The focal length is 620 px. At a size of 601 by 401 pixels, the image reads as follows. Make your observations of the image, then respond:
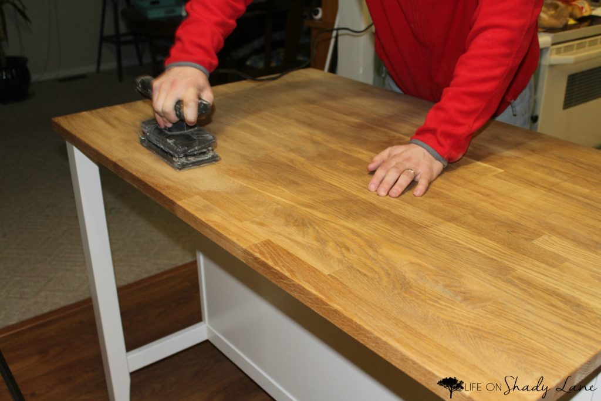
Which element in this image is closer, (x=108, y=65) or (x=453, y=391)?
(x=453, y=391)

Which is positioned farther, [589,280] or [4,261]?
[4,261]

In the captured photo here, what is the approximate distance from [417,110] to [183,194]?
0.57 metres

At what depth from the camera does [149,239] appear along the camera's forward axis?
245cm

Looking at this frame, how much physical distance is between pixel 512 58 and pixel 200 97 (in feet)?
1.74

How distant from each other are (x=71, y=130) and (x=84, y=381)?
2.76 feet

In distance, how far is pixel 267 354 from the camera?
153 centimetres

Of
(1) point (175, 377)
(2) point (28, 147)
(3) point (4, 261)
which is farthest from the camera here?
(2) point (28, 147)

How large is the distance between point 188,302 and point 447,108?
1.32 meters

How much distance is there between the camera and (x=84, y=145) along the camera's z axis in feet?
3.60

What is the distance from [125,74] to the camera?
4.82 meters

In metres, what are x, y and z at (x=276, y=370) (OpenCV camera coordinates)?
(-0.06, 0.41, 1.51)

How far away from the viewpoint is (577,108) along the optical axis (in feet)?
8.13

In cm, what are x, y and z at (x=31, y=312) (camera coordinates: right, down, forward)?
(-87, 36, 199)

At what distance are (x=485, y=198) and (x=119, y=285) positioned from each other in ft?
5.14

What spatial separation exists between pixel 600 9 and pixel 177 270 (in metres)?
1.95

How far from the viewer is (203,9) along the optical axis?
1222 mm

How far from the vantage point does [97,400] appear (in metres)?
1.64

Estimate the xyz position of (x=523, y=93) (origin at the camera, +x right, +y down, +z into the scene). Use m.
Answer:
(0.51, -0.25, 1.42)

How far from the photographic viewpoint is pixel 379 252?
739 mm

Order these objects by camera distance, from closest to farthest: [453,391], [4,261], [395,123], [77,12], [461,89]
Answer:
[453,391], [461,89], [395,123], [4,261], [77,12]

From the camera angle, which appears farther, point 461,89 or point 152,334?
point 152,334

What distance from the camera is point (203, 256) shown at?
1.66 m
